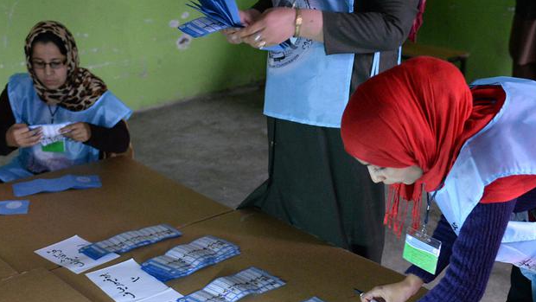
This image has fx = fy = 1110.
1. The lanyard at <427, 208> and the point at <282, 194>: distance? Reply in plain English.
Going straight from the lanyard at <427, 208> to the point at <282, 194> covers 4 feet.
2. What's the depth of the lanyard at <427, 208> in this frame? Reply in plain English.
In camera coordinates, the lanyard at <427, 208> has a depth of 10 feet.
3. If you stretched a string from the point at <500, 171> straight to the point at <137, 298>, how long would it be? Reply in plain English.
From the point at <500, 171> to the point at <137, 298> it is 4 feet.
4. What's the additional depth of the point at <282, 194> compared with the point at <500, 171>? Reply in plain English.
The additional distance from the camera to the point at <282, 194>, beyond the point at <500, 171>, is 5 feet.
